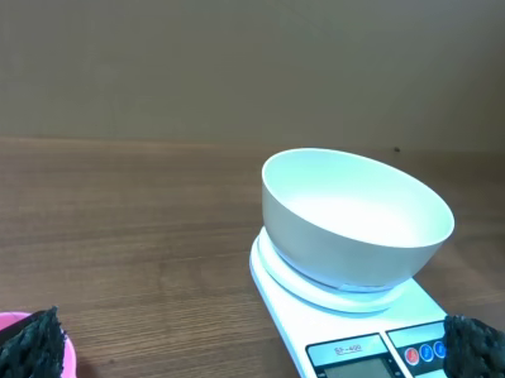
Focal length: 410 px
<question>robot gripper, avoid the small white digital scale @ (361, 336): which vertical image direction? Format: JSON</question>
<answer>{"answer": "up"}</answer>
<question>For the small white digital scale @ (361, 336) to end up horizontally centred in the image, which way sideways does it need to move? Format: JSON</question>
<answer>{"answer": "left"}</answer>
